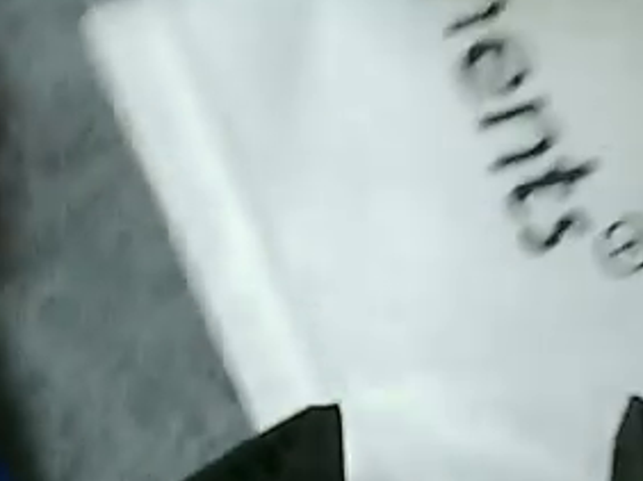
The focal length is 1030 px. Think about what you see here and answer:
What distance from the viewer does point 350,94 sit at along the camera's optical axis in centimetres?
20.7

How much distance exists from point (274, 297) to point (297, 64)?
0.049 m

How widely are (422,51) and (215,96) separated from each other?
0.140 ft

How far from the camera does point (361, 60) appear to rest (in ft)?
0.674

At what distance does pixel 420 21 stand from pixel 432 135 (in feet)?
0.074

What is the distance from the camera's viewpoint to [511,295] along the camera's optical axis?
21.4 centimetres

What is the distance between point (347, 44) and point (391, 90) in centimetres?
1.2

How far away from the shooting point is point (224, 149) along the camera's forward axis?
8.35 inches

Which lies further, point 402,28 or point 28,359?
point 28,359

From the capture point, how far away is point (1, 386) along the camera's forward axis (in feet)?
0.750

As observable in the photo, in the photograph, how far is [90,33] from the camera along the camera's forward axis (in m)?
0.209

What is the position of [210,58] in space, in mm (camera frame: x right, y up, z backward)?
(-22, 36, -208)

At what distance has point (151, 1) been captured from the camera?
0.206 metres

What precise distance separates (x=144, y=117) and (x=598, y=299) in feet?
0.331

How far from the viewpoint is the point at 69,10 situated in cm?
20.8

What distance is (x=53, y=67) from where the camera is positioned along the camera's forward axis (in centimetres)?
21.1

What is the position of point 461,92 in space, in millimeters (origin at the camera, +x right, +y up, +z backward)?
(28, 30, -205)

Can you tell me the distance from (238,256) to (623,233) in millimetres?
80

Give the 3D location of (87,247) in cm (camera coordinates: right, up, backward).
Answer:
(-4.9, -0.1, -21.9)

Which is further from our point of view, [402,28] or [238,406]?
[238,406]
